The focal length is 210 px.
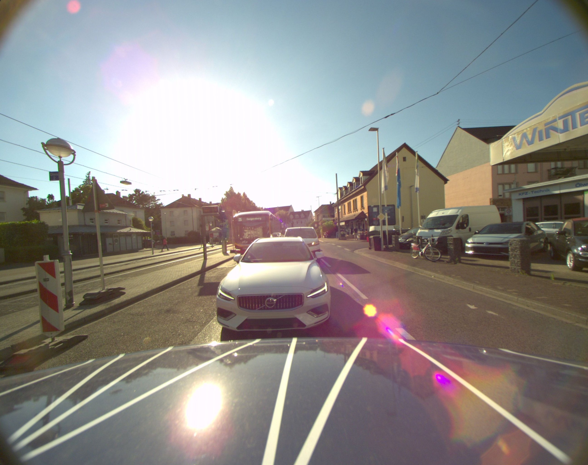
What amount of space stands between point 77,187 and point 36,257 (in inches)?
1415

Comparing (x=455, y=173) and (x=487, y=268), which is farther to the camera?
(x=455, y=173)

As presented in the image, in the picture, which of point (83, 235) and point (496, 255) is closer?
point (496, 255)

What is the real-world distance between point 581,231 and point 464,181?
33.0 meters

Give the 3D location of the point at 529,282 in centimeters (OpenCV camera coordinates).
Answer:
(621, 125, 548)

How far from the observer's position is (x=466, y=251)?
9209 mm

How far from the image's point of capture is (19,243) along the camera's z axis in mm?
18646

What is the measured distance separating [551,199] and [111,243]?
42988 millimetres

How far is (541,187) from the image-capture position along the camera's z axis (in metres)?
14.8

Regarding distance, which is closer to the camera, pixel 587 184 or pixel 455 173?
pixel 587 184

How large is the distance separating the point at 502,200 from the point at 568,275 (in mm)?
32085

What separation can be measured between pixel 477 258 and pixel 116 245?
35985 mm

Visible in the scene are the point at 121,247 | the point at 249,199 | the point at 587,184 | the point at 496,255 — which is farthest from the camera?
the point at 249,199

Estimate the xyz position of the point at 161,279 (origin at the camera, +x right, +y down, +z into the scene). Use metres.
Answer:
(-5.10, 1.71, 7.89)

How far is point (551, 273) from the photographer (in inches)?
246

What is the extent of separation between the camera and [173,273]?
907 cm

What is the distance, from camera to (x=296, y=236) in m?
11.9

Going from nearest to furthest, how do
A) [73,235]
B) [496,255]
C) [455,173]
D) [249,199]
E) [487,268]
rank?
[487,268]
[496,255]
[73,235]
[455,173]
[249,199]

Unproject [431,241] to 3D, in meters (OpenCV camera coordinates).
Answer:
(5.99, 0.30, 9.06)

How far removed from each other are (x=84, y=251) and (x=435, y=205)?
144ft

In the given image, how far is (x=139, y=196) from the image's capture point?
79.1 m

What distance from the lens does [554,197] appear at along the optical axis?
1440 cm

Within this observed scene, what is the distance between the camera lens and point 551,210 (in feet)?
55.1
